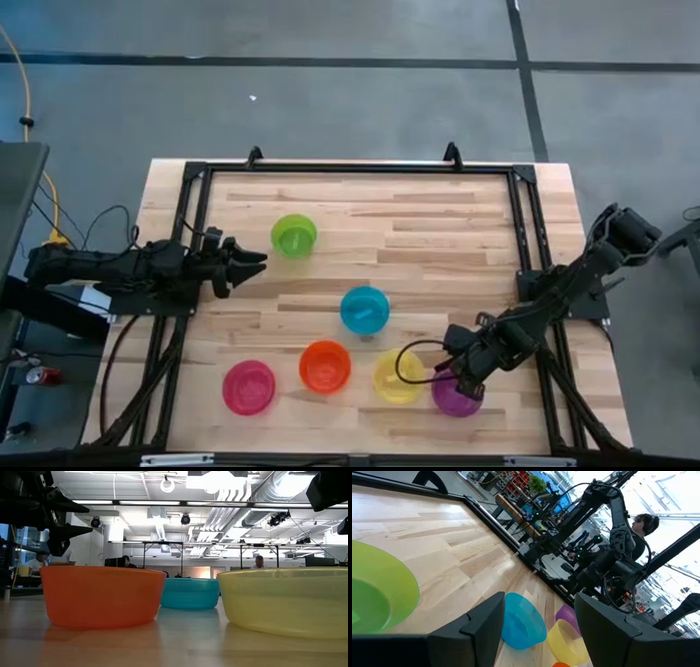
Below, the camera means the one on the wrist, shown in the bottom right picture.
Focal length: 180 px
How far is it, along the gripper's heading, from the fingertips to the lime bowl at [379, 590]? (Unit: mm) 106 mm
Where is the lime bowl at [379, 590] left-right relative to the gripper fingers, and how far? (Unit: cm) 20 cm left
